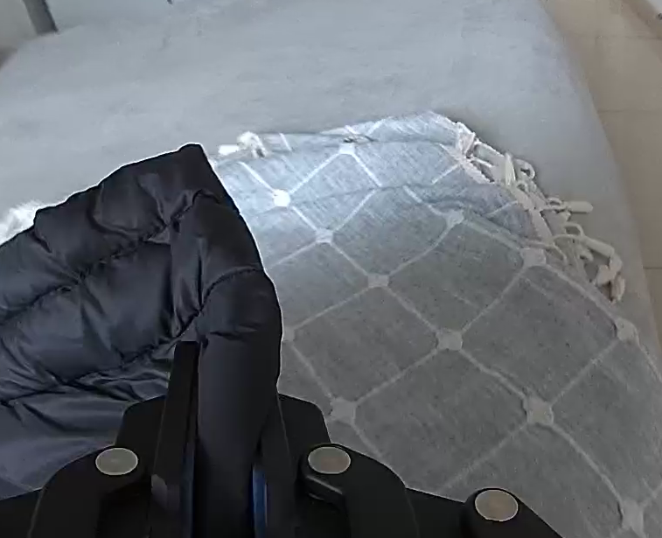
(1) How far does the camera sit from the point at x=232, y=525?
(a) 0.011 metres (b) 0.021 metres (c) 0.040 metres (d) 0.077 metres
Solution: d
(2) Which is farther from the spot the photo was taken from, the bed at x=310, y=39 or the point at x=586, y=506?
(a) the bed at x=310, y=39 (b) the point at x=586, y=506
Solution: a
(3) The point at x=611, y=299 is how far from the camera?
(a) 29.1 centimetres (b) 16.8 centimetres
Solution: a
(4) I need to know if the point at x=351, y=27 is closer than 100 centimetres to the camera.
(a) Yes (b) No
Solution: a
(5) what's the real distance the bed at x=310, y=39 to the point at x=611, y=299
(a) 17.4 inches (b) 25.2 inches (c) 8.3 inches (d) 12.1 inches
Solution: b
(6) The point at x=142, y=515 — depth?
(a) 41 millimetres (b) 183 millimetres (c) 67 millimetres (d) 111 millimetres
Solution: c
